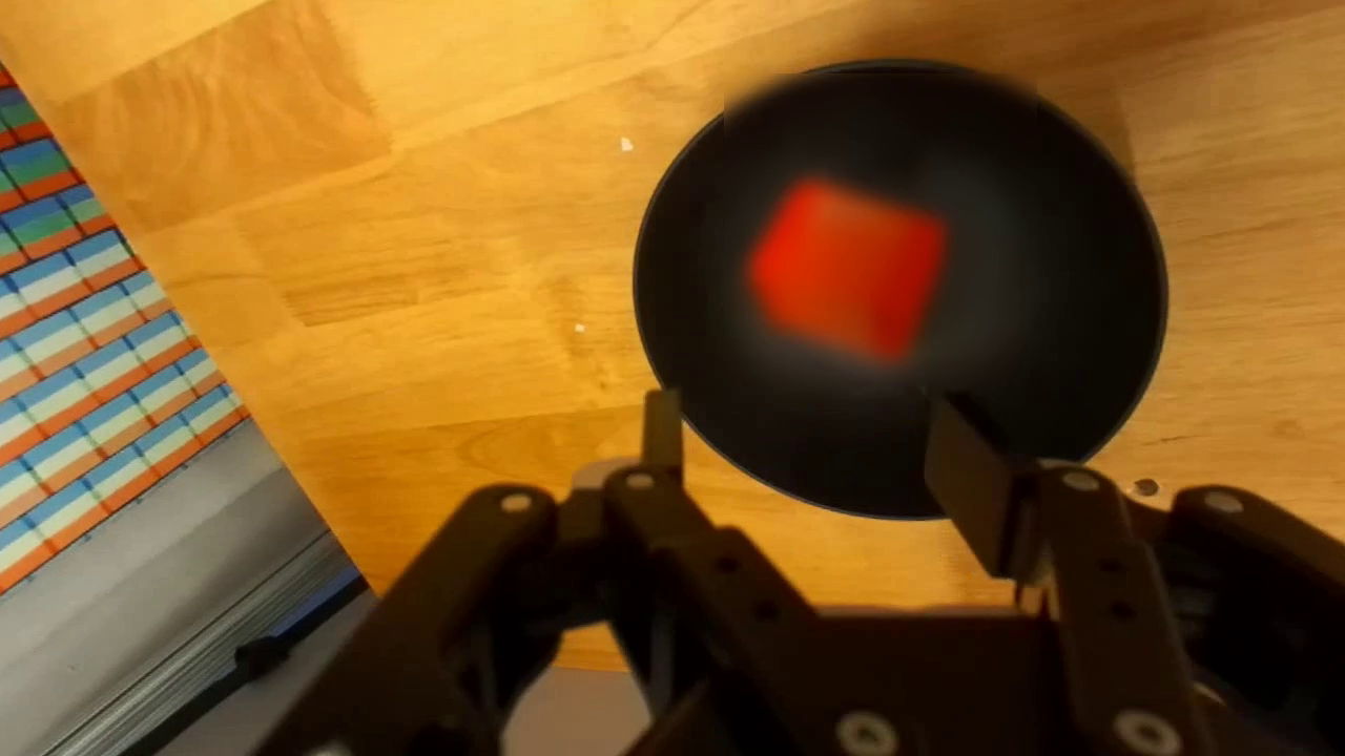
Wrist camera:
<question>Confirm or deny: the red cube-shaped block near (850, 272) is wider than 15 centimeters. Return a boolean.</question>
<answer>False</answer>
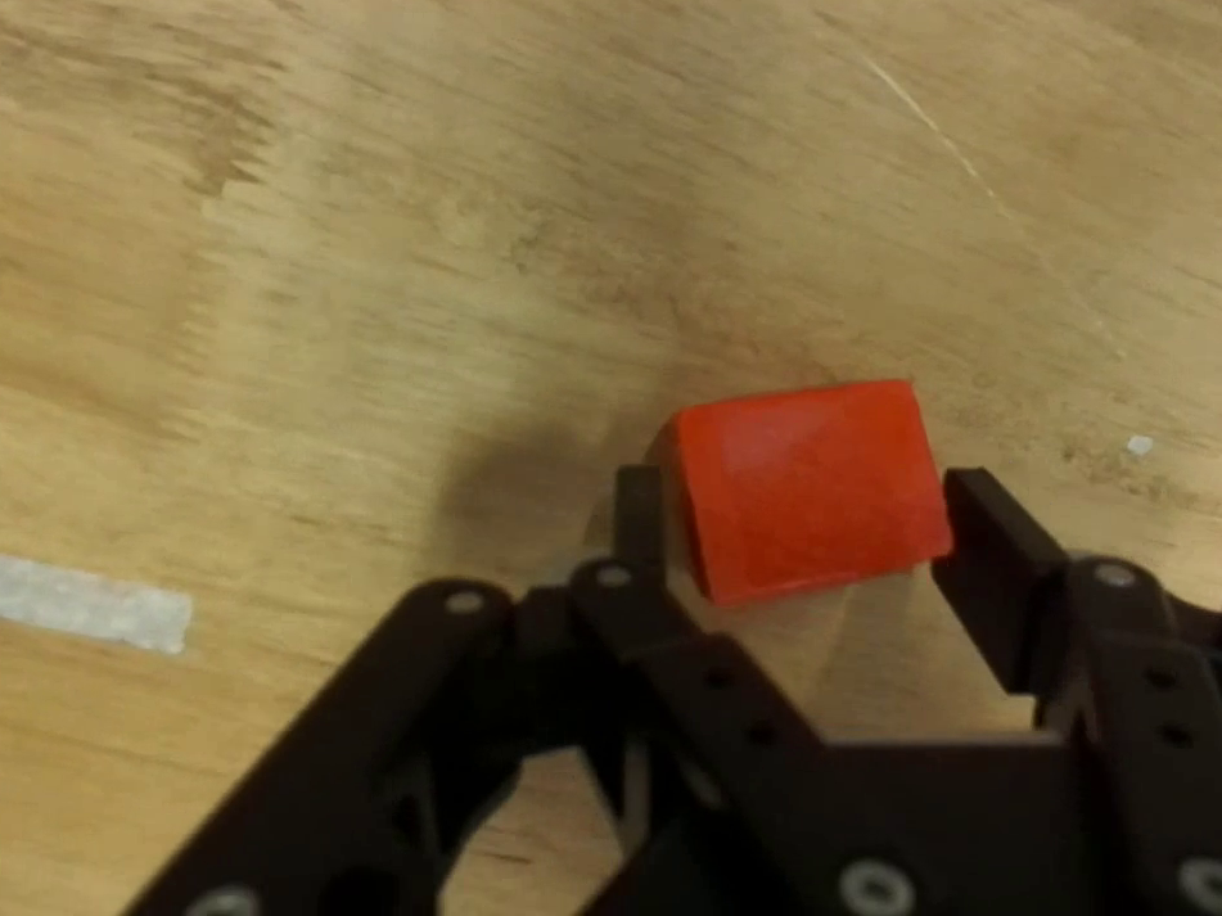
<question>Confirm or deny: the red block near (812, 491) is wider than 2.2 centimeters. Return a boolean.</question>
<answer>True</answer>
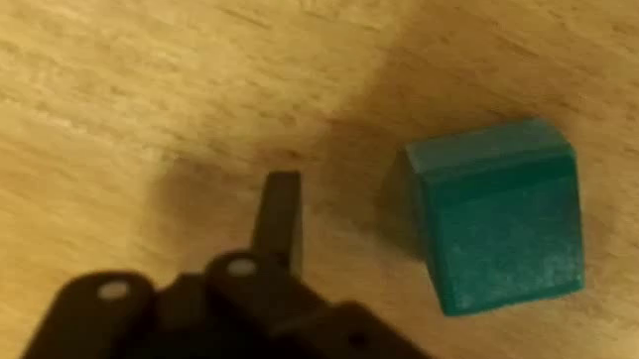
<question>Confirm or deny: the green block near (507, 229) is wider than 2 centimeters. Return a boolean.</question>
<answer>True</answer>
